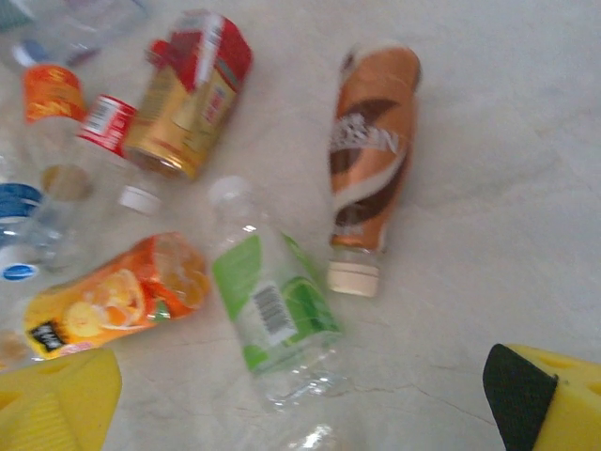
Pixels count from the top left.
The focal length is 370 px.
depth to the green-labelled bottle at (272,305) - 21.0cm.
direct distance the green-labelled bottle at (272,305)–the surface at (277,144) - 16.2cm.
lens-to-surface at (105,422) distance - 8.8cm.
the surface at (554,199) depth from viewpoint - 22.9cm.
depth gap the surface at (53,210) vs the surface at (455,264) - 11.8cm.
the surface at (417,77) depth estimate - 24.5cm.
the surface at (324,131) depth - 31.0cm.
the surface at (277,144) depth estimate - 32.2cm.
